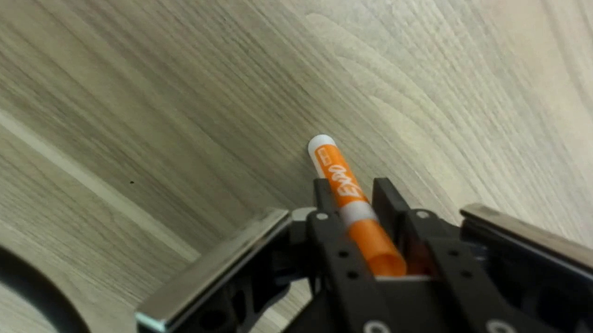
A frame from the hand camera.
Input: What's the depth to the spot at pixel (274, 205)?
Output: about 9.8 inches
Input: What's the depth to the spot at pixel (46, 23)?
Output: about 7.5 inches
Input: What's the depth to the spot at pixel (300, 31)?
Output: about 7.8 inches
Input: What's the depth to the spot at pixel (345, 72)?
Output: about 8.3 inches
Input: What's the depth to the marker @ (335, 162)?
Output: about 7.4 inches
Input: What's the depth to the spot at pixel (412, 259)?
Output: about 3.9 inches
